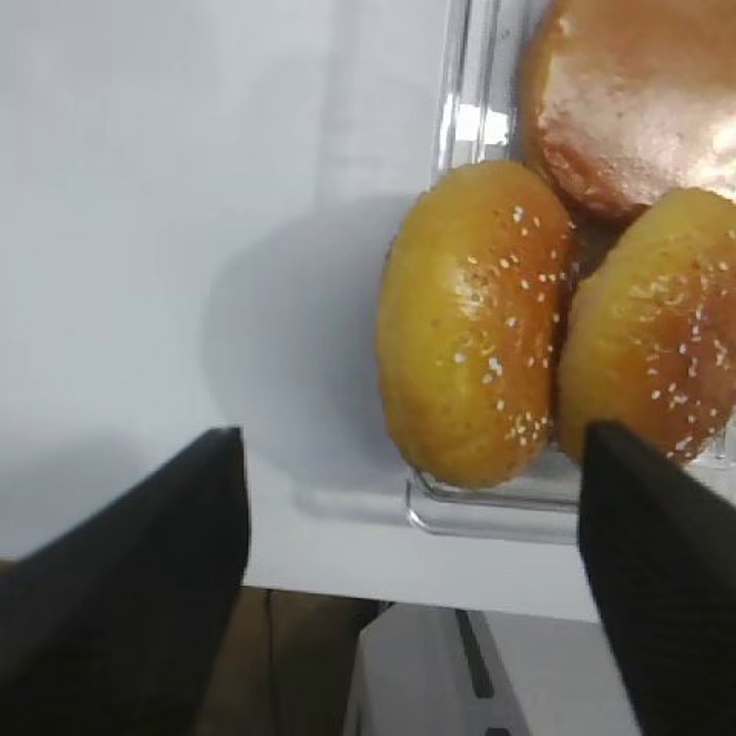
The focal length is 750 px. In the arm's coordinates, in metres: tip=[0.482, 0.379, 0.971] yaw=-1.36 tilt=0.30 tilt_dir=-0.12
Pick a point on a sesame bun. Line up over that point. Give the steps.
Sesame bun: at (479, 276)
Going straight down, the gripper lands at: (383, 420)
Offset right in the image ~ 0.023 m
Offset up in the image ~ 0.036 m
Image right, in the arm's axes = (cos(yaw), sin(yaw)) = (cos(-1.36), sin(-1.36)) = (0.209, -0.978)
Image up, in the arm's axes = (-sin(yaw), cos(yaw)) = (0.978, 0.209)
Move = offset right * image right + offset up * image up = 0.023 * (0.209, -0.978) + 0.036 * (0.978, 0.209) = (0.040, -0.015) m
Goal = tip + move = (0.482, 0.379) + (0.040, -0.015) = (0.522, 0.364) m
Distance to move = sqrt(0.040**2 + (-0.015)**2) = 0.043 m
Already lined up (within 0.02 m)? 0.043 >= 0.02, so no
